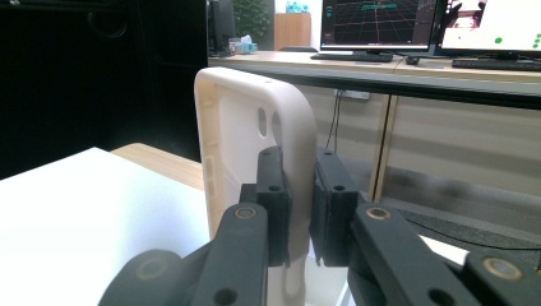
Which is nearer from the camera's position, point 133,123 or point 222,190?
point 222,190

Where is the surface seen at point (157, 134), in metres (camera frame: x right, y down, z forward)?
(-0.684, -0.108, 1.682)

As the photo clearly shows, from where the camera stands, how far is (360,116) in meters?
1.380

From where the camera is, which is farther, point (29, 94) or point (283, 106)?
point (29, 94)

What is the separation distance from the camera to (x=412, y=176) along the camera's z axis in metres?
1.526

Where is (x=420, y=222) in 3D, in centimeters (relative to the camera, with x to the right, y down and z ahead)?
(80.6, 37.7, 147.8)

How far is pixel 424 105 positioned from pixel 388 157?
0.306m

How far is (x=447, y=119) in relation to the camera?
3.940 feet

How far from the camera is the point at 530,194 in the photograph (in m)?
1.143

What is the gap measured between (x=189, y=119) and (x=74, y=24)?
0.671 m

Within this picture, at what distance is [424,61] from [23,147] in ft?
6.238

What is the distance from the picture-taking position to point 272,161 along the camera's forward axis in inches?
3.78

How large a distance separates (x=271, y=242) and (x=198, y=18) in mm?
1381

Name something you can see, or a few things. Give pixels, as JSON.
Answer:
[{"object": "case", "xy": [255, 145]}]

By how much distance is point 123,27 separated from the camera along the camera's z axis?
1.448m

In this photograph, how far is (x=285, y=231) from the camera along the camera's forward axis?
3.19 inches

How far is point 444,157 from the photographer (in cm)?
126.5

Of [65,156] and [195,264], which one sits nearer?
[195,264]
